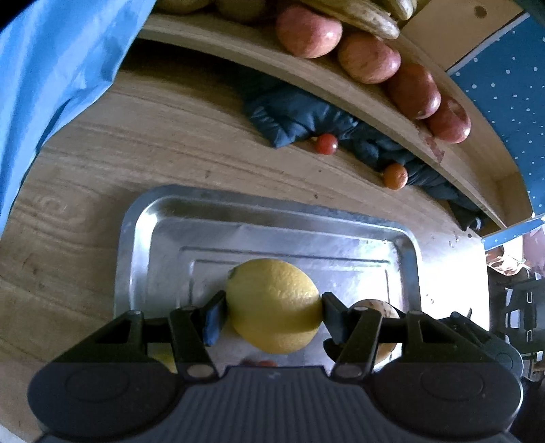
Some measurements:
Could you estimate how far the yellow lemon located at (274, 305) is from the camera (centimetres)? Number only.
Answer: 12.3
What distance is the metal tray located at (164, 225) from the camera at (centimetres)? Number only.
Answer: 17.8
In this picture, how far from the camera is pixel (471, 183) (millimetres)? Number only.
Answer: 303
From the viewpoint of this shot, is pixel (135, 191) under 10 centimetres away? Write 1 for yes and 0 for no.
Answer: 0
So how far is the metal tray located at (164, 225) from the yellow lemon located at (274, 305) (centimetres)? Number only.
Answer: 11.0
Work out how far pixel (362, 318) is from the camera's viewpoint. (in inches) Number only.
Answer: 3.5
